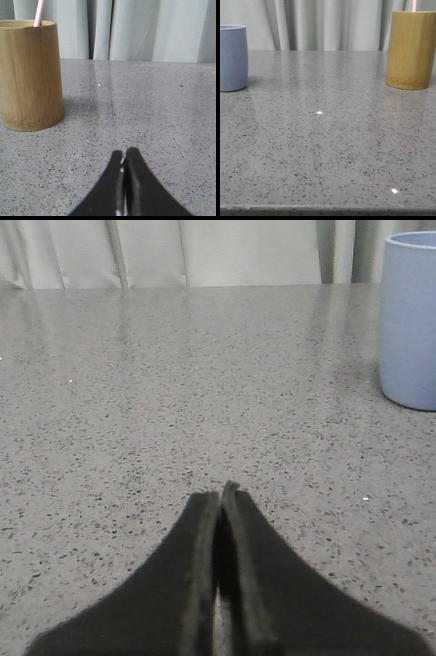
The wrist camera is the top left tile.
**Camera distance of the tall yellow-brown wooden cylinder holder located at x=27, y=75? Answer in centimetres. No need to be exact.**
approximately 30 centimetres

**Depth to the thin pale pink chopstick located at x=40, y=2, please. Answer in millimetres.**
approximately 342 millimetres

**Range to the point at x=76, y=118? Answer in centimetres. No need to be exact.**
approximately 36 centimetres

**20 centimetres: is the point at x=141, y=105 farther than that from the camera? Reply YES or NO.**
YES

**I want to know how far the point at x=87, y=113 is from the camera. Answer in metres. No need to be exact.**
approximately 0.38 metres

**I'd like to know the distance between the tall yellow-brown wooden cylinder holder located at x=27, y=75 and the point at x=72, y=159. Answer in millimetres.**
approximately 108 millimetres

